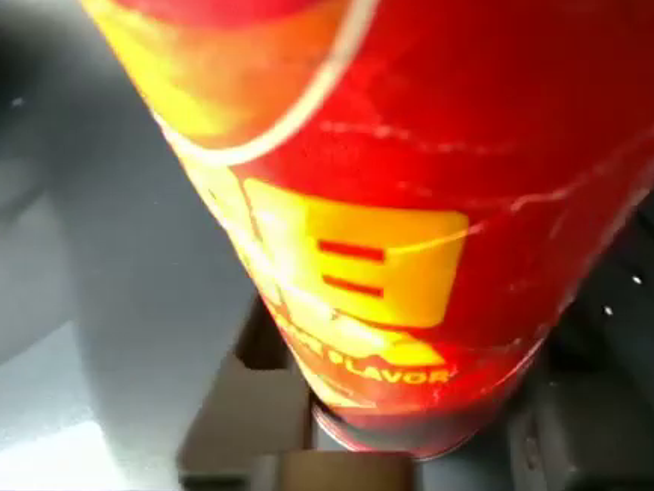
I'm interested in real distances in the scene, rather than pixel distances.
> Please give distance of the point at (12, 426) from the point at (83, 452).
roughly 1.1 in
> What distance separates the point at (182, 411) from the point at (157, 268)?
The distance is about 2.3 in.
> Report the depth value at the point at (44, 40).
Depth: 11.1 in.
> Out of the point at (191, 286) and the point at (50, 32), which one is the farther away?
It's the point at (50, 32).
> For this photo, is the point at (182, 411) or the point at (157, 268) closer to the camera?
The point at (182, 411) is closer.
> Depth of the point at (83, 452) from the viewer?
It's 6.8 in away.
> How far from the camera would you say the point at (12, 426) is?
The point at (12, 426) sits about 7.0 in away.
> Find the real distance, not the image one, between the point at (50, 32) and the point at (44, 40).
Around 0.3 in, point to point.
